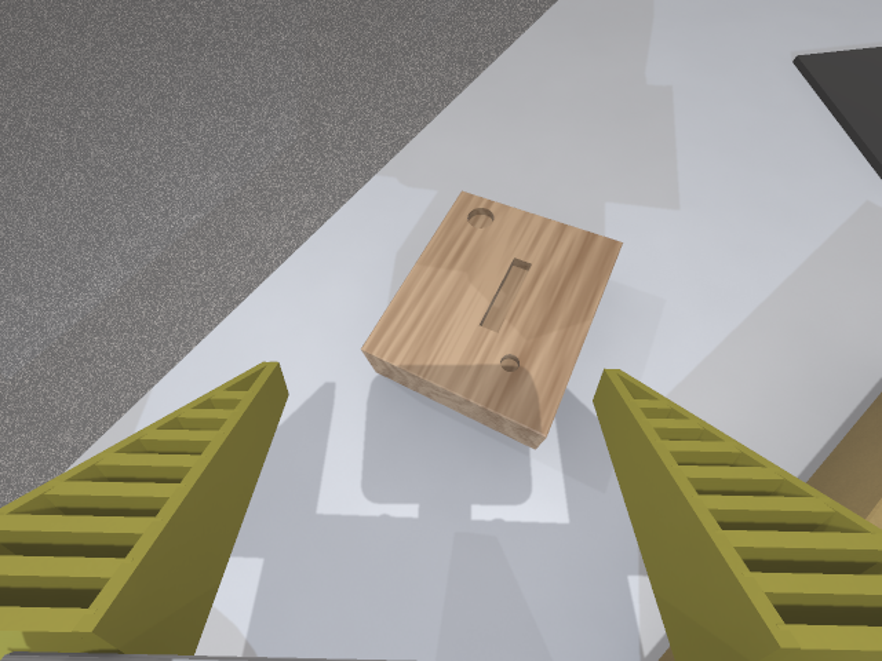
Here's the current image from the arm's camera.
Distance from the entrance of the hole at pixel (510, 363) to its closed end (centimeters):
0.4
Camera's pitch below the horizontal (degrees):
64
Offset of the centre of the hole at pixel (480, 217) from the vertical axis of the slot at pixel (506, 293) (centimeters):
3.8
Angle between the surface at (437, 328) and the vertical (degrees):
90
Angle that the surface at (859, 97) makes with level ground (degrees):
0
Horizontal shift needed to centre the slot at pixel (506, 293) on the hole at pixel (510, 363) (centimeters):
2.7
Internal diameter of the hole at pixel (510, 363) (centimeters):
0.7
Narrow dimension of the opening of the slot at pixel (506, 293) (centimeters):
0.7
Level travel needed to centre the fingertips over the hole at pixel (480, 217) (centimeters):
8.1
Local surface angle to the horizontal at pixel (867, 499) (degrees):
90
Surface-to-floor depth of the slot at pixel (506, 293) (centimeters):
0.5
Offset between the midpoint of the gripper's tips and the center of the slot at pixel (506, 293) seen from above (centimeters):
4.9
